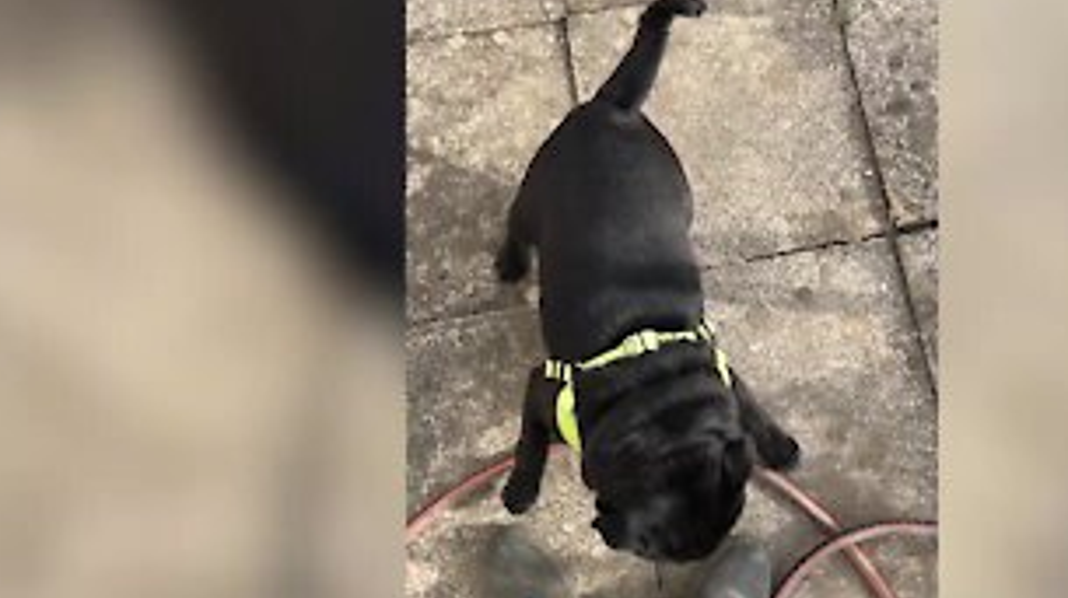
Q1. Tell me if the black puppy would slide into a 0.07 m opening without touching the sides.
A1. nope

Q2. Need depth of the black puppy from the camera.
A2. 1.79 m

